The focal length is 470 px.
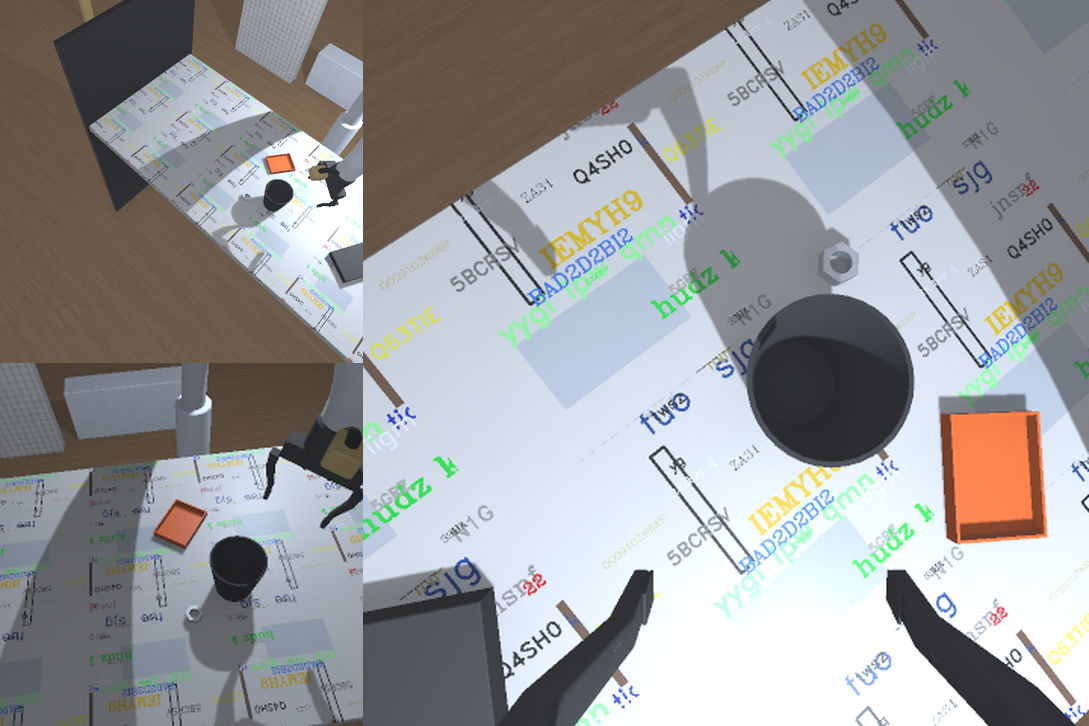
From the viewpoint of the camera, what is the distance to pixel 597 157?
0.328 metres

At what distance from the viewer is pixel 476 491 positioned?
1.010 feet

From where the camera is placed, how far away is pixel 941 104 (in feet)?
1.161

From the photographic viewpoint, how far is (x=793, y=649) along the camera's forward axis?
12.53 inches

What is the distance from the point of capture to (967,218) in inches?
13.77

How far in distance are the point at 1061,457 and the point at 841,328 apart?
21.7 centimetres

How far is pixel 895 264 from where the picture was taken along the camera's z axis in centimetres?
34.2

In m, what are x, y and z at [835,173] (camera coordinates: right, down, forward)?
(0.082, -0.141, 0.343)

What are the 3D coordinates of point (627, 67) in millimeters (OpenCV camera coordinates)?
(-240, -727, 1157)

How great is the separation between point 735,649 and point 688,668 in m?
0.033

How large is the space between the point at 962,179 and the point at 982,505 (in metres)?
0.248

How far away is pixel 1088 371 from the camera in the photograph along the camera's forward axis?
35.1 cm

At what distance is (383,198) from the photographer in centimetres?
108.9

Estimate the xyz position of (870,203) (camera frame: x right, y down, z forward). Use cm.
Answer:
(10.9, -12.0, 34.4)

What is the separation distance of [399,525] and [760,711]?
26.4 centimetres

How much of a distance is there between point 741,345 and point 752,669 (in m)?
0.220

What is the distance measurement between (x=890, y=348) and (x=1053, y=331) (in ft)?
0.618

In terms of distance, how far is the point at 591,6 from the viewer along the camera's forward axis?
1.159 m
